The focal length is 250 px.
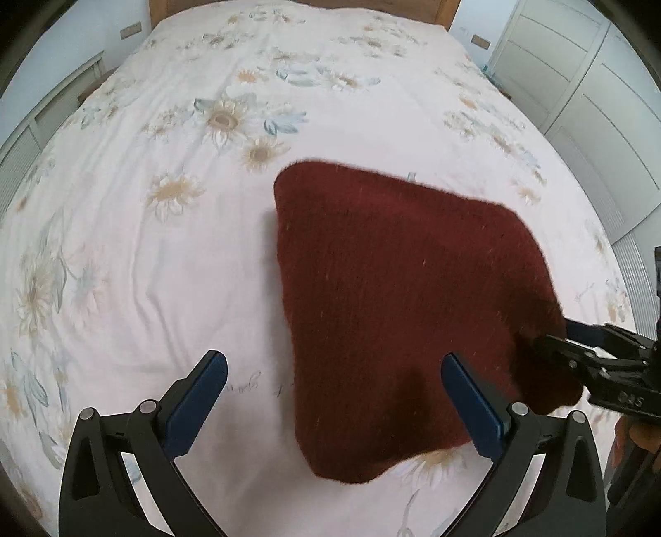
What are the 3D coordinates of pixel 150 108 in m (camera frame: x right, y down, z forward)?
(-0.486, -0.453, 0.423)

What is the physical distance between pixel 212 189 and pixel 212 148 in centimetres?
11.2

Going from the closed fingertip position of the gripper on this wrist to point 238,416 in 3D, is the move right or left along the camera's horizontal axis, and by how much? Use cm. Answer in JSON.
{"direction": "left", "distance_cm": 10.1}

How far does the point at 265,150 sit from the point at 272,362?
338mm

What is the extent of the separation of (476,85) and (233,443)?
1566 millimetres

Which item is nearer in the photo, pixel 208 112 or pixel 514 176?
pixel 208 112

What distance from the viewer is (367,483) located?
0.722ft

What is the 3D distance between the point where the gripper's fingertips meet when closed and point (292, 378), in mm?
150

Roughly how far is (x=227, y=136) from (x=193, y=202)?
17.0cm

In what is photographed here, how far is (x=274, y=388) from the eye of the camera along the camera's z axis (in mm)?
250

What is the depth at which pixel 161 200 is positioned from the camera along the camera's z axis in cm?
31.4

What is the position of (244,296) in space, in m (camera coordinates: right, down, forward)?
(-0.104, 0.020, 0.283)

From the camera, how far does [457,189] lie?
1.406ft

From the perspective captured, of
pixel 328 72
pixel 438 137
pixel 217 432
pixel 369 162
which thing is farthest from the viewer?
pixel 328 72

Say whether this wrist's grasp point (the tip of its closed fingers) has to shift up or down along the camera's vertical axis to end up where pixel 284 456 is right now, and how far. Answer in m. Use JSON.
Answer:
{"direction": "down", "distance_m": 0.153}

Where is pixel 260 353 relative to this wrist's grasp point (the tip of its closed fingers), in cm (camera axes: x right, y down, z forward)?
(-8.1, 4.6, 13.2)

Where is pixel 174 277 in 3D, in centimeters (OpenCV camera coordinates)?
(-19.9, -0.3, 27.3)

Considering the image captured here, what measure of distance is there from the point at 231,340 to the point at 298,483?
177 millimetres

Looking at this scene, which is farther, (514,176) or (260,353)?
(514,176)

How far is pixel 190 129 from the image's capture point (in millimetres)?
394

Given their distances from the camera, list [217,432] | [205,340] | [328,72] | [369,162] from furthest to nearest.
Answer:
1. [328,72]
2. [369,162]
3. [205,340]
4. [217,432]

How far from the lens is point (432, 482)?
0.742 ft

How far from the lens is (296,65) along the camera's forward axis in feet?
1.916

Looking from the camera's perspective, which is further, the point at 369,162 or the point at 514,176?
the point at 514,176

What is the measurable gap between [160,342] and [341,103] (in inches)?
23.36

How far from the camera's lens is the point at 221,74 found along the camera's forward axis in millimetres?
517

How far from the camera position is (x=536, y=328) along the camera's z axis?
0.220 meters
